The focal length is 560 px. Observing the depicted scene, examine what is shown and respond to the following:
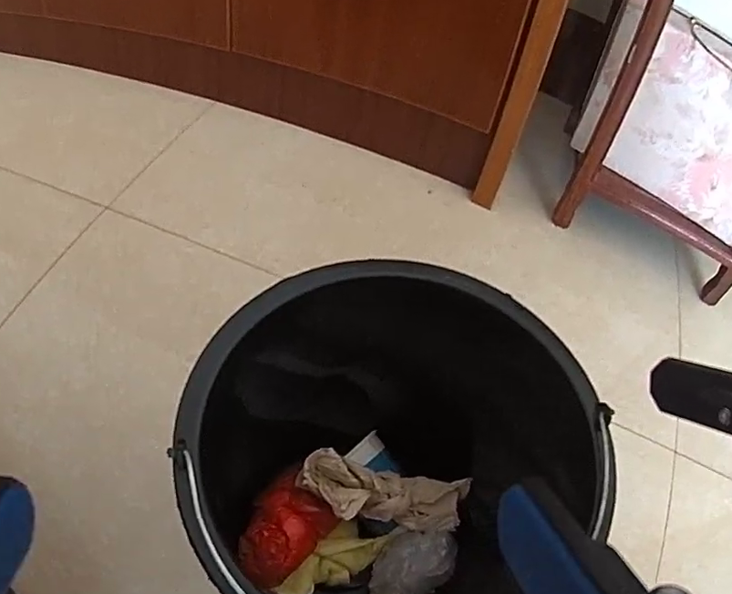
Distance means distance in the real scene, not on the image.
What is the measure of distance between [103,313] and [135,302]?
0.039 metres

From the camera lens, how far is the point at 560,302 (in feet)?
2.281

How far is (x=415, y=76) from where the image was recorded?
0.675m

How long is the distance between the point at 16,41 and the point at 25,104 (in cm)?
20.4

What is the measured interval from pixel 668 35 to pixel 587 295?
358mm

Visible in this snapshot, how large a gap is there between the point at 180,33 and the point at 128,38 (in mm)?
113

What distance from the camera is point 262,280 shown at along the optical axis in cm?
63.0

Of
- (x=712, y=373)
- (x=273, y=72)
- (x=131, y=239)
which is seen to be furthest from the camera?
(x=273, y=72)

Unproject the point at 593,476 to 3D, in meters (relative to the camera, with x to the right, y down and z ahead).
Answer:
(0.133, 0.098, 0.288)

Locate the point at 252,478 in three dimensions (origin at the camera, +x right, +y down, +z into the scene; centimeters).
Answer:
(-8.5, 14.1, 40.9)

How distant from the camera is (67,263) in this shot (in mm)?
595

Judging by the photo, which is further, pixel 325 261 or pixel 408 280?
pixel 325 261

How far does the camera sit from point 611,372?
0.644 m

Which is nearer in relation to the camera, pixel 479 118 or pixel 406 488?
pixel 406 488

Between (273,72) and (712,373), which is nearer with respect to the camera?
(712,373)

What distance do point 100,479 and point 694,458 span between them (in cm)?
67.7

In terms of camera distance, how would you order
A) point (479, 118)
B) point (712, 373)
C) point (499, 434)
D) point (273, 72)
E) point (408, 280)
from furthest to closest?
1. point (273, 72)
2. point (479, 118)
3. point (499, 434)
4. point (408, 280)
5. point (712, 373)

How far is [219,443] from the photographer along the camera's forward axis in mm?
303

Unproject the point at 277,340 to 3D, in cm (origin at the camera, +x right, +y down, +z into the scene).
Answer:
(-5.4, 2.6, 33.6)

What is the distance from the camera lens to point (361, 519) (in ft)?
1.514

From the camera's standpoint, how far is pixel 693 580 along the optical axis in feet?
1.623

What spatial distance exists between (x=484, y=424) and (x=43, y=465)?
402 mm

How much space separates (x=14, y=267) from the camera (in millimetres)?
578
